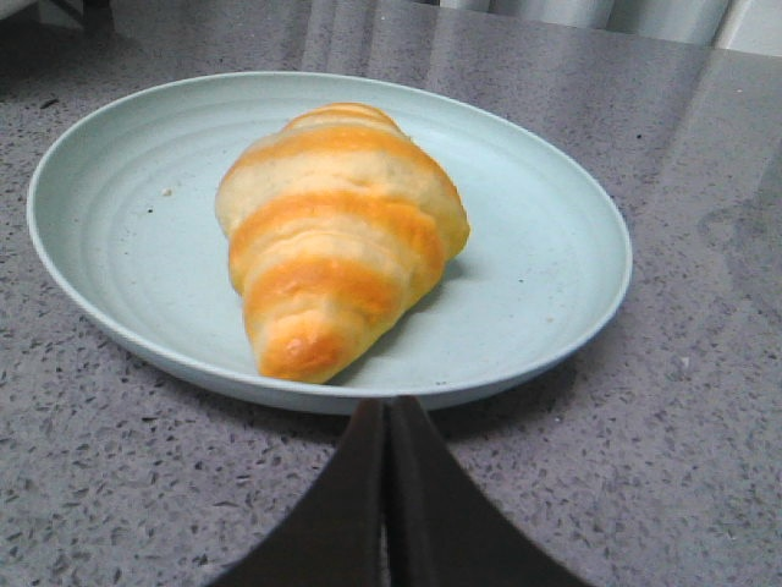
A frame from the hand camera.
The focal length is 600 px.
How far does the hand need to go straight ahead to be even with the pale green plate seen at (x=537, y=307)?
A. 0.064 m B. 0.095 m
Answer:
B
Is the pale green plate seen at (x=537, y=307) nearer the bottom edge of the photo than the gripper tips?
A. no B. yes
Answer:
A
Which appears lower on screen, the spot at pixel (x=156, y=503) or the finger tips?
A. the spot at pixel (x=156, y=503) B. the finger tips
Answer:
A
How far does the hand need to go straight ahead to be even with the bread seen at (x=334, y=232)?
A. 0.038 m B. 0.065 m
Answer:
B
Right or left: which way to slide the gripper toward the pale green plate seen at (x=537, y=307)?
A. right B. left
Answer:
A
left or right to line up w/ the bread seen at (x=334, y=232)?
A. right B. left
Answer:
B
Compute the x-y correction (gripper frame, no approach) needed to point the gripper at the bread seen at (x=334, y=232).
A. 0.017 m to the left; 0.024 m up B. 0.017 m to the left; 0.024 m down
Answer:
A
